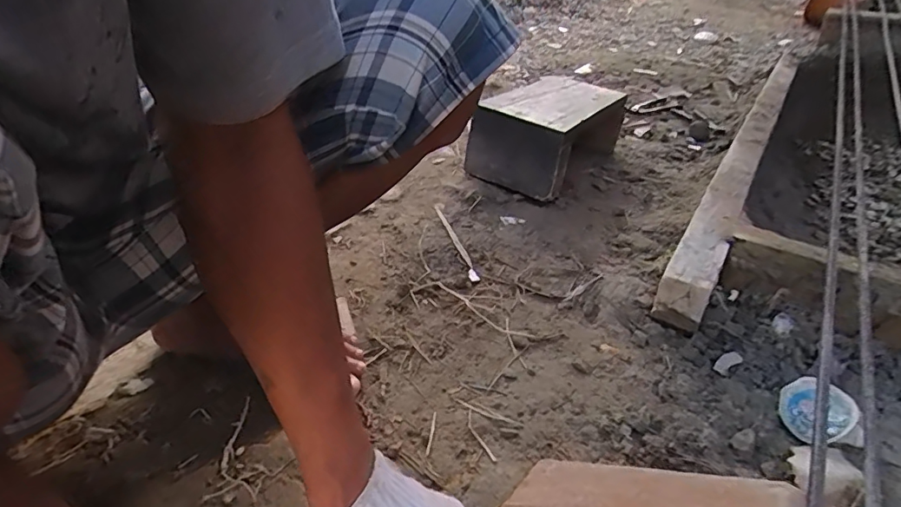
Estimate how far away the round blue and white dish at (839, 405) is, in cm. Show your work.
Endpoints: (777, 410), (860, 410)
Real size ≈ 9.5 cm
Size in pixels = 860 - 777 = 83 px
Focal length ≈ 510 px
Depth = focal length × real size / size in pixels = 510 × 9.5 / 83 = 58.4 cm
